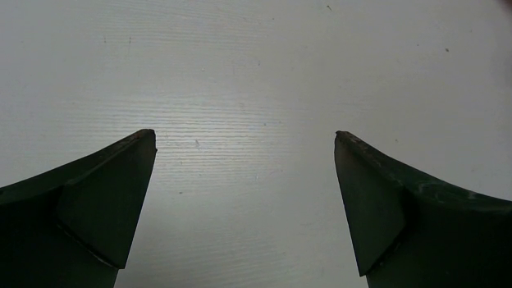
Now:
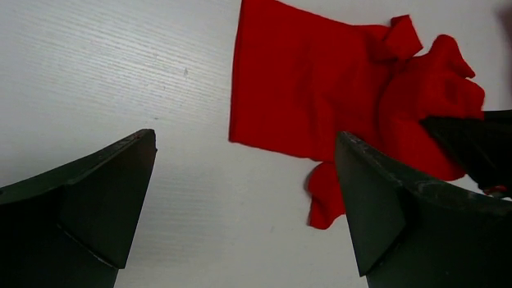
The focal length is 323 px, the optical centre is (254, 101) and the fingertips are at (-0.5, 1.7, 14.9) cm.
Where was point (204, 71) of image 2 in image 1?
[214, 138]
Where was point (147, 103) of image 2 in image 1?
[169, 181]
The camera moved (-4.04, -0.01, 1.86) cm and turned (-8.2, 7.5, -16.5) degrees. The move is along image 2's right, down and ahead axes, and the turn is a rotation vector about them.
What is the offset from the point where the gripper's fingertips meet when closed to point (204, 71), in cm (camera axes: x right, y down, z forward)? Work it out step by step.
Match in image 1: (214, 138)
Lens distortion: small
With the camera's turn undone = (214, 138) rotated by (8.2, -7.5, 16.5) degrees = (168, 73)
Parallax in x = 168 - 204 = -36 px
Pixels from centre = 168 - 254 = -86 px
Depth = (focal length * move right - pixels from centre * move ahead) / parallax = (323 * (-4.04) - (-86) * 1.86) / (-36) = (-1304.92 - (-159.96)) / (-36) = -1144.96 / (-36) = 31.8 cm
Right of the camera = (x - centre x) * depth / focal length = (204 - 254) * 31.8 / 323 = -4.9 cm
Down from the camera = (y - centre y) * depth / focal length = (71 - 101) * 31.8 / 323 = -3.0 cm
Offset = (right, down, depth) - fingertips = (-4.9, -3.0, 31.8) - (-0.5, 1.7, 14.9) = (-4.4, -4.7, 16.9) cm
Would the fingertips close on that exact spot? no
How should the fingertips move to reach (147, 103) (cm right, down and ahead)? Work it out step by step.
Match in image 1: (169, 181)
Lens distortion: small
With the camera's turn undone = (169, 181) rotated by (8.2, -7.5, 16.5) degrees = (111, 102)
Parallax in x = 111 - 147 = -36 px
Pixels from centre = 111 - 254 = -143 px
Depth = (focal length * move right - pixels from centre * move ahead) / parallax = (323 * (-4.04) - (-143) * 1.86) / (-36) = (-1304.92 - (-265.98)) / (-36) = -1038.94 / (-36) = 28.9 cm
Right of the camera = (x - centre x) * depth / focal length = (147 - 254) * 28.9 / 323 = -9.6 cm
Down from the camera = (y - centre y) * depth / focal length = (103 - 101) * 28.9 / 323 = 0.2 cm
Offset = (right, down, depth) - fingertips = (-9.6, 0.2, 28.9) - (-0.5, 1.7, 14.9) = (-9.1, -1.5, 14.0) cm
Would the fingertips close on that exact spot? no
